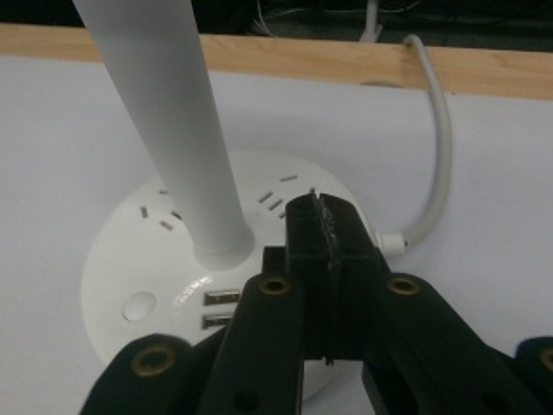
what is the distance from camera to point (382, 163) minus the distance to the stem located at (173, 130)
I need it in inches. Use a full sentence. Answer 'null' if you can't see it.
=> Compared with the stem located at (173, 130), point (382, 163) is farther from the lens by 4.5 inches.
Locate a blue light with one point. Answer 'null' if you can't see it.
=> null
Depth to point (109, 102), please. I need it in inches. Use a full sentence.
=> The depth of point (109, 102) is 11.1 inches.
